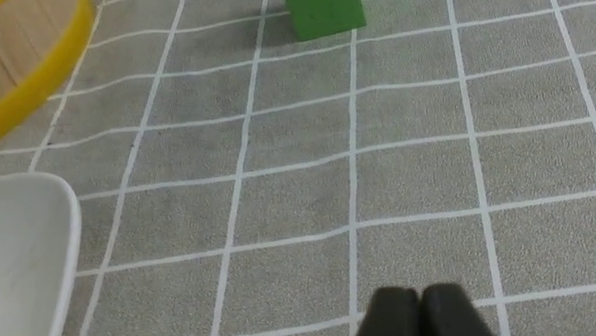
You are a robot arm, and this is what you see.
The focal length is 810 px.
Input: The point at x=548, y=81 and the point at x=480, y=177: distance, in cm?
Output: 6.2 centimeters
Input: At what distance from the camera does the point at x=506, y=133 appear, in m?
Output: 0.318 meters
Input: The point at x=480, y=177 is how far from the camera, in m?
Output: 0.304 meters
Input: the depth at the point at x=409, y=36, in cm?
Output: 38.3 centimeters
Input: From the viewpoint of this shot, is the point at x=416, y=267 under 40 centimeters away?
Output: Yes
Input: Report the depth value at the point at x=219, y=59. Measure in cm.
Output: 41.0 centimeters
